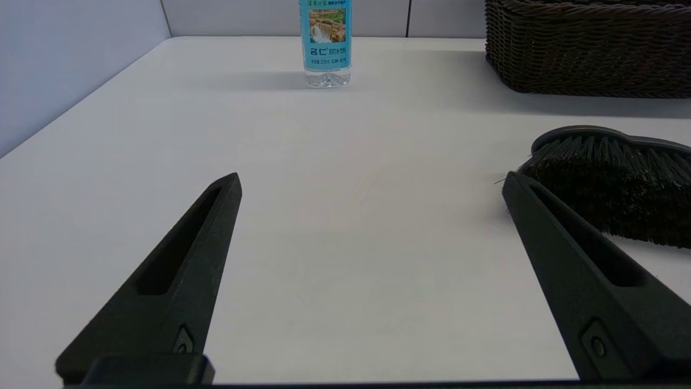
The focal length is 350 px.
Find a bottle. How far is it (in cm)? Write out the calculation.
Pixel: (326, 43)
Opposite edges: (302, 44), (351, 44)
Span in pixels = 351 − 302 = 49 px
True span ≈ 5.5 cm
Depth = focal length × true span / span in pixels = 350 × 5.5 / 49 = 39.3 cm
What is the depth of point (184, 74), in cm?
46.6
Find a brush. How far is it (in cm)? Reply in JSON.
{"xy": [610, 183], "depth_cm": 22.5}
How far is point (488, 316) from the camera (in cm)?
19.7
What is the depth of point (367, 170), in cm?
30.2
